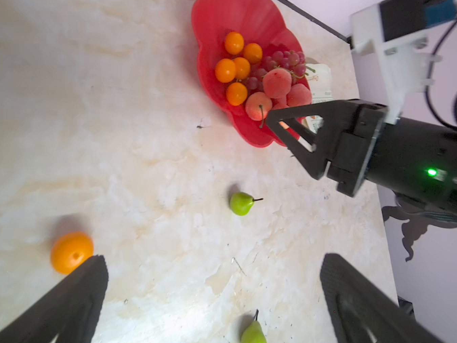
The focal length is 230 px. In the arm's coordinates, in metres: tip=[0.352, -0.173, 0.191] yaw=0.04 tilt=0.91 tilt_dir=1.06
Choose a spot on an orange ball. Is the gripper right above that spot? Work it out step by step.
Orange ball: at (225, 68)
Going straight down, the gripper lands at: (112, 235)
Gap right in the image ≈ 0.124 m
Gap up in the image ≈ 0.207 m
Image right, in the arm's axes = (cos(yaw), sin(yaw)) = (cos(0.04), sin(0.04)) = (0.999, 0.040)
Image up, in the arm's axes = (-sin(yaw), cos(yaw)) = (-0.040, 0.999)
Move = gap right × image right + gap up × image up = 0.124 × (0.999, 0.040) + 0.207 × (-0.040, 0.999) = (0.116, 0.212) m
New position = tip + move = (0.352, -0.173) + (0.116, 0.212) = (0.468, 0.039) m
Distance to move = √(0.116² + 0.212²) = 0.242 m
Lined up (within 0.02 m)? 0.242 ≥ 0.02, so no
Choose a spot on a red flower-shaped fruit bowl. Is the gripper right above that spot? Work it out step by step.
Red flower-shaped fruit bowl: at (241, 11)
Going straight down, the gripper lands at: (112, 235)
Gap right in the image ≈ 0.159 m
Gap up in the image ≈ 0.318 m
Image right, in the arm's axes = (cos(yaw), sin(yaw)) = (cos(0.04), sin(0.04)) = (0.999, 0.040)
Image up, in the arm's axes = (-sin(yaw), cos(yaw)) = (-0.040, 0.999)
Move = gap right × image right + gap up × image up = 0.159 × (0.999, 0.040) + 0.318 × (-0.040, 0.999) = (0.146, 0.324) m
New position = tip + move = (0.352, -0.173) + (0.146, 0.324) = (0.498, 0.151) m
Distance to move = √(0.146² + 0.324²) = 0.355 m
Lined up (within 0.02 m)? 0.355 ≥ 0.02, so no
